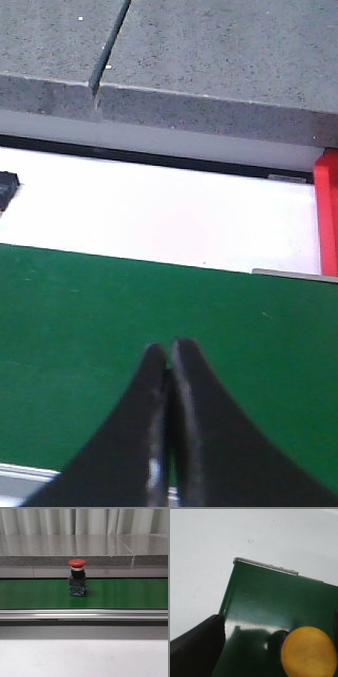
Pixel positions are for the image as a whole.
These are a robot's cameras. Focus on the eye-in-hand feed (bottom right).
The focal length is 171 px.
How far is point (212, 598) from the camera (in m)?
0.258
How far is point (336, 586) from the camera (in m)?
0.210
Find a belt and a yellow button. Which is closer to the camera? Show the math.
Belt: pixel (271, 600), depth ≈ 19.6 cm
Yellow button: pixel (309, 651), depth ≈ 10.0 cm
Comparison: 10.0 < 19.6
Closer: yellow button
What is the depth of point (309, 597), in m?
0.202
